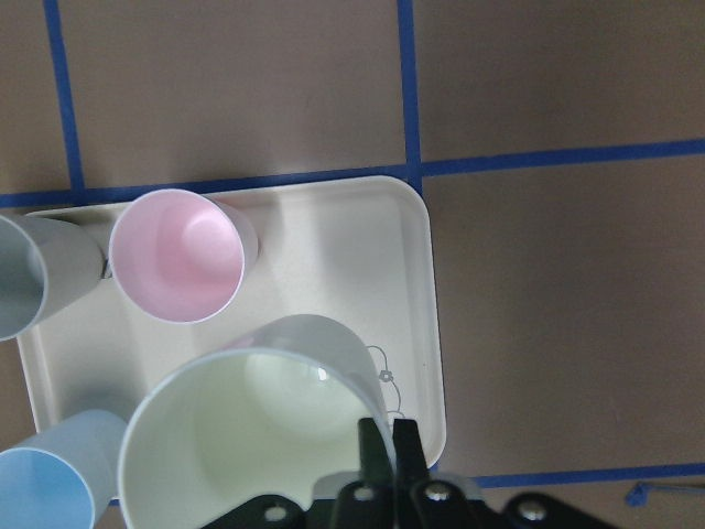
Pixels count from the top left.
- Distance from camera to the spot at pixel (280, 276): does it exceed 200 millimeters? Answer yes or no.
- yes
- What's the depth of the spot at pixel (260, 64) in this frame? Tell me briefly.
- Estimated at 350 millimeters.
- What's the camera depth reading for the spot at pixel (128, 88)? Tell me briefly.
- Around 355 millimeters.
